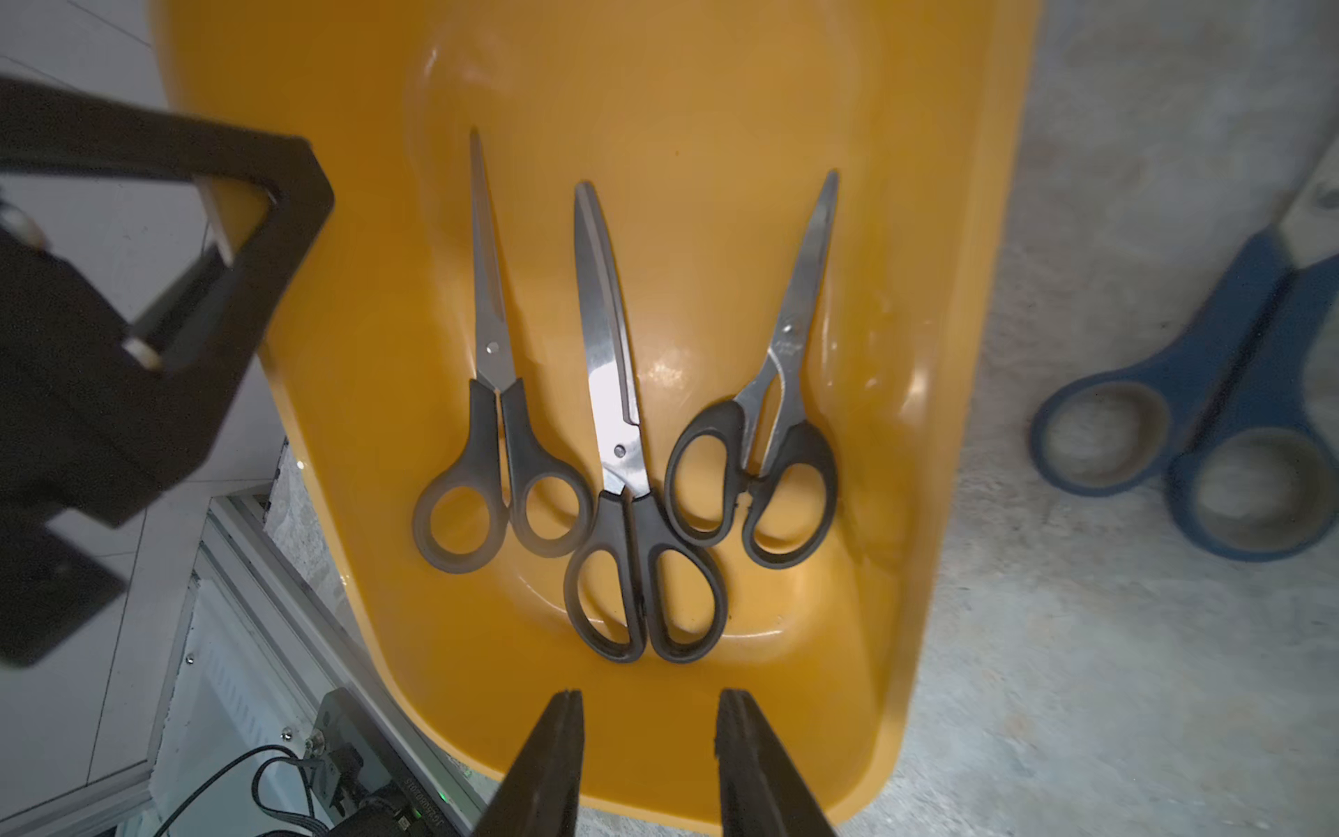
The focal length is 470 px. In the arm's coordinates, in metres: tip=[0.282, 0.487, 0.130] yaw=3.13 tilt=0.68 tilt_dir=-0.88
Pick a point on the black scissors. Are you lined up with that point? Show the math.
Black scissors: pixel (634, 536)
Spot straight below the gripper: (770, 588)
Offset right in the image ~ -0.048 m
Offset up in the image ~ 0.017 m
Image right, in the arm's axes = (cos(yaw), sin(yaw)) = (cos(3.13), sin(3.13)) = (-1.000, 0.012)
Image up, in the arm's axes = (-sin(yaw), cos(yaw)) = (-0.012, -1.000)
Move = offset right * image right + offset up * image up = -0.048 * (-1.000, 0.012) + 0.017 * (-0.012, -1.000) = (0.048, -0.018) m
New position = tip + move = (0.282, 0.487) + (0.048, -0.018) = (0.330, 0.469) m
Distance to move = sqrt(0.048**2 + (-0.018)**2) = 0.051 m
Lined up (within 0.02 m)? 0.051 >= 0.02, so no
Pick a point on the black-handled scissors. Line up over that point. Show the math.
Black-handled scissors: pixel (476, 472)
Spot straight below the gripper: (770, 588)
Offset right in the image ~ -0.100 m
Offset up in the image ~ 0.040 m
Image right, in the arm's axes = (cos(yaw), sin(yaw)) = (cos(3.13), sin(3.13)) = (-1.000, 0.012)
Image up, in the arm's axes = (-sin(yaw), cos(yaw)) = (-0.012, -1.000)
Move = offset right * image right + offset up * image up = -0.100 * (-1.000, 0.012) + 0.040 * (-0.012, -1.000) = (0.100, -0.041) m
New position = tip + move = (0.282, 0.487) + (0.100, -0.041) = (0.382, 0.446) m
Distance to move = sqrt(0.100**2 + (-0.041)**2) = 0.108 m
Already lined up (within 0.02 m)? 0.108 >= 0.02, so no
